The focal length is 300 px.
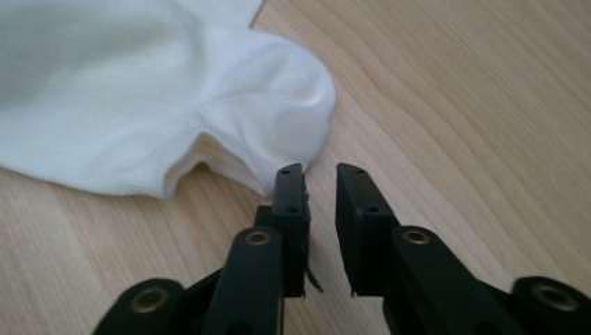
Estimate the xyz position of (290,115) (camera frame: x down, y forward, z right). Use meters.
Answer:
(-0.020, 0.112, -0.001)

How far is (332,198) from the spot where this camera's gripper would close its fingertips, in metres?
0.019

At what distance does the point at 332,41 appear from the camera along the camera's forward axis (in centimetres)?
16.0

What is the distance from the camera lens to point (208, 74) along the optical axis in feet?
0.396

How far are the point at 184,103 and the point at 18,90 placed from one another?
0.062 metres

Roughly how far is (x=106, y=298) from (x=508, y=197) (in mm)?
176

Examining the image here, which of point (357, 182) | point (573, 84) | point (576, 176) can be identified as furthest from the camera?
point (573, 84)

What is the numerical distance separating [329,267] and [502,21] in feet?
0.623

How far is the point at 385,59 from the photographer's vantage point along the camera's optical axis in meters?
0.162

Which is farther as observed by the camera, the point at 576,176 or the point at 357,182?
the point at 576,176

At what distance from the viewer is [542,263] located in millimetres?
136

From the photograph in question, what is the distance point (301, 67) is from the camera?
0.122m

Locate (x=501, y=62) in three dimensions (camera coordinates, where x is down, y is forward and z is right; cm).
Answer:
(-6.3, 17.7, 12.2)

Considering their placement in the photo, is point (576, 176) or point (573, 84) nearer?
point (576, 176)

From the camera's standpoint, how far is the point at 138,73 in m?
0.110

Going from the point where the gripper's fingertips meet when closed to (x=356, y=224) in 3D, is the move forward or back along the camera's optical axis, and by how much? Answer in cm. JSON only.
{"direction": "back", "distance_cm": 3.7}

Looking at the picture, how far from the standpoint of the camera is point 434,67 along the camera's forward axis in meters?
0.166

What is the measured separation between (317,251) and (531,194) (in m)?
0.114

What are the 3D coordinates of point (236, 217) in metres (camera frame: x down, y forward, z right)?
(0.019, 0.120, -0.023)

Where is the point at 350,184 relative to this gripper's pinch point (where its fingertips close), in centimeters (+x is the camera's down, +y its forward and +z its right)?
(-0.3, -2.4, 0.7)

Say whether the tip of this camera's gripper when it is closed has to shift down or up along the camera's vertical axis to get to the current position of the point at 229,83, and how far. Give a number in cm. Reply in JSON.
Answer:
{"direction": "up", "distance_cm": 4.1}

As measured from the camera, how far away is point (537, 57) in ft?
0.602

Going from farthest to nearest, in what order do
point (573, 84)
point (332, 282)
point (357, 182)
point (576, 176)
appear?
point (573, 84) → point (576, 176) → point (332, 282) → point (357, 182)

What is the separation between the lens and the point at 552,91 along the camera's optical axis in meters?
0.175

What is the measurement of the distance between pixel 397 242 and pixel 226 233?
0.231 feet

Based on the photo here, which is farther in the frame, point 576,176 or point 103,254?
point 576,176

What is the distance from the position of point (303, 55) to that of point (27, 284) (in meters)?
0.128
